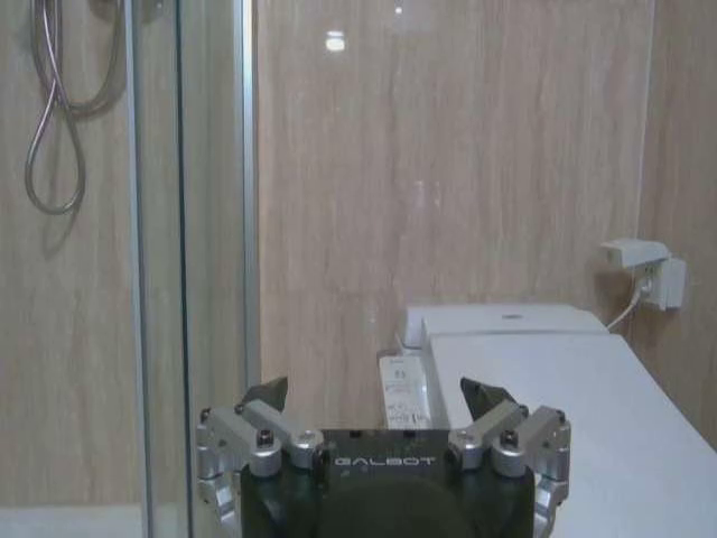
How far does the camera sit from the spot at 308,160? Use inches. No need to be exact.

39 inches from the camera.

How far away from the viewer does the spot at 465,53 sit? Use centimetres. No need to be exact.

99 centimetres.

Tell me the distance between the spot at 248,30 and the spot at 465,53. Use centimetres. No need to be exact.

They're about 57 centimetres apart.

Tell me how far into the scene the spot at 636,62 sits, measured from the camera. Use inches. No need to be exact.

Roughly 39 inches from the viewpoint.

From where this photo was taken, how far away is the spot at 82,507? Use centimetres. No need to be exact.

It's 97 centimetres away.

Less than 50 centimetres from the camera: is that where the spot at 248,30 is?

Nope.

